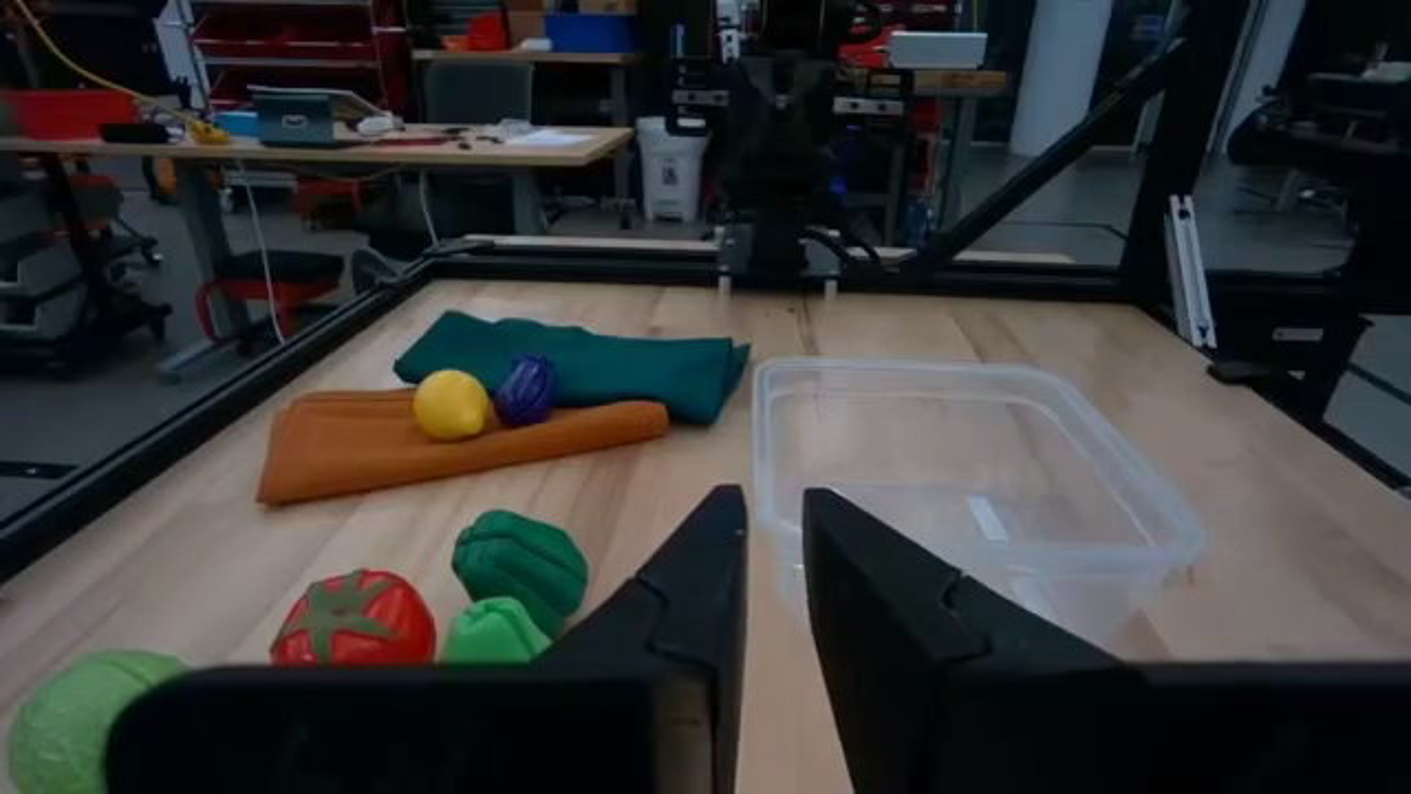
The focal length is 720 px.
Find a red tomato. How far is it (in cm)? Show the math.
Location: (360, 620)
Opposite edges: (286, 618), (430, 615)
Apparent span = sqrt((430 - 286)**2 + (618 - 615)**2) = 144 px
Real span ~ 5.0 cm
Depth = focal length * real span / apparent span = 720 * 5.0 / 144 = 25.0 cm
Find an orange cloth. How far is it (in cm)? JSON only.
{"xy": [349, 448], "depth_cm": 42.3}
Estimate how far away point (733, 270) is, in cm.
73.7
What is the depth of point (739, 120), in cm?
54.3
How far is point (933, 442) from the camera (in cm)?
42.5
